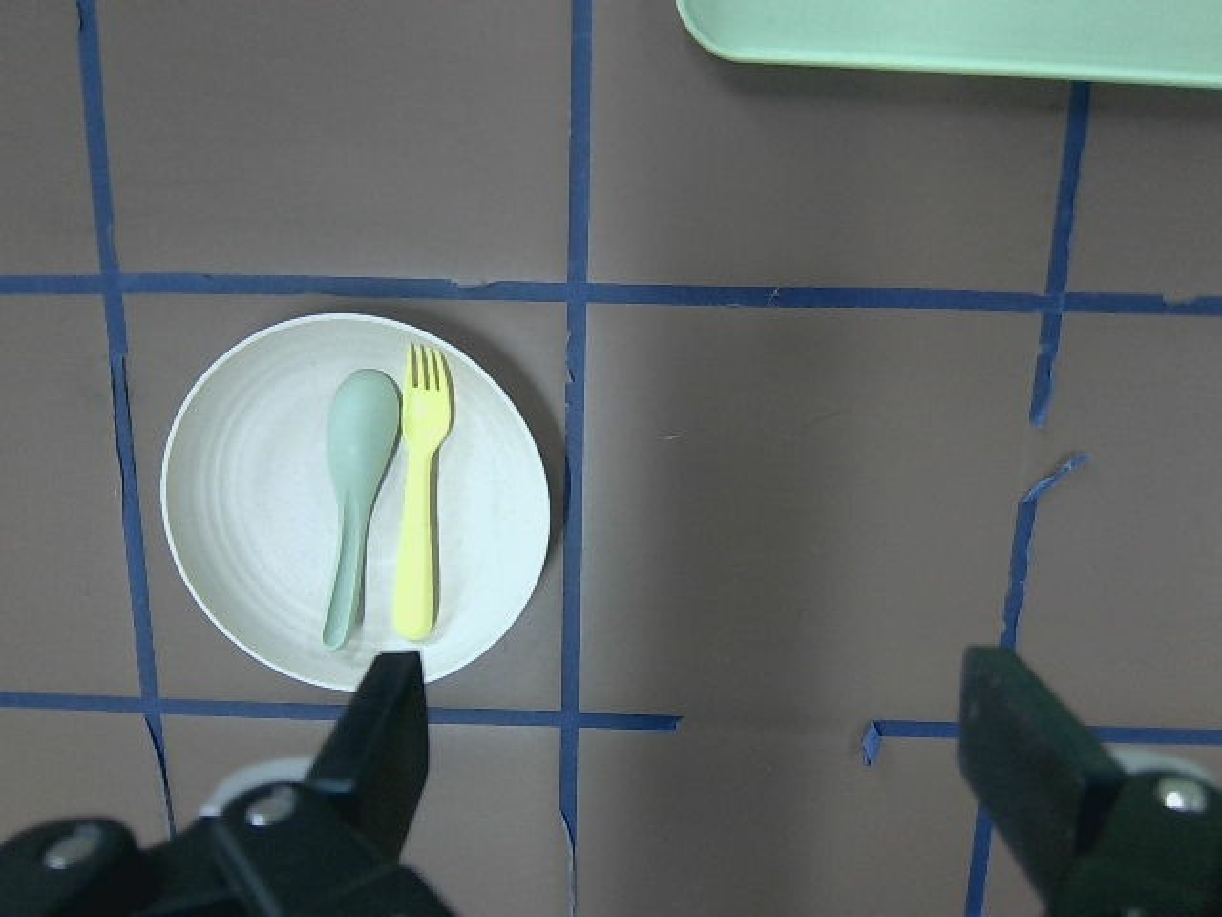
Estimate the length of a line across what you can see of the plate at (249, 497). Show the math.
Physical span ≈ 19.7 cm
Edges: (162, 519), (544, 481)
Span in pixels = √((544 − 162)² + (519 − 481)²) = 384 px
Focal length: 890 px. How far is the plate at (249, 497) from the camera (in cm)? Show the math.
Distance from the camera = focal length × physical span / span in pixels = 890 × 19.7 / 384 = 45.7 cm
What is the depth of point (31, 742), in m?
0.512
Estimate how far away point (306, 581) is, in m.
0.486
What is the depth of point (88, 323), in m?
0.459
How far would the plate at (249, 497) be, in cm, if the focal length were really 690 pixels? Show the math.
Distance from the camera = focal length × physical span / span in pixels = 690 × 19.7 / 384 = 35.4 cm
